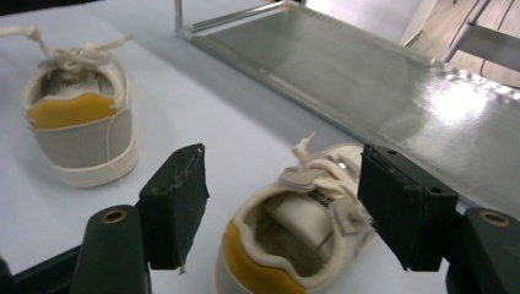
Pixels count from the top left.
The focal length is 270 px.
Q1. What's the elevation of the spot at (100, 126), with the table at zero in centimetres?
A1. Approx. 5.1 cm

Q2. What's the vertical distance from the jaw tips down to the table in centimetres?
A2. Approx. 9.7 cm

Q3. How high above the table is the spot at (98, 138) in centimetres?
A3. Approx. 4.2 cm

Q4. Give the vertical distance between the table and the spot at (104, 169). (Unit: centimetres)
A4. Approx. 1.7 cm

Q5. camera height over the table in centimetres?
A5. Approx. 18.1 cm

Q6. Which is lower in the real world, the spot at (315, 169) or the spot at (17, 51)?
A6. The spot at (17, 51)

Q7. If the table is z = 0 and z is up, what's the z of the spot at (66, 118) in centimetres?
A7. Approx. 6.0 cm

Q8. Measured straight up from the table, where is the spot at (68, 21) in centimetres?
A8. Approx. 0.0 cm

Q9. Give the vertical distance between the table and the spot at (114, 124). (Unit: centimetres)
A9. Approx. 4.7 cm

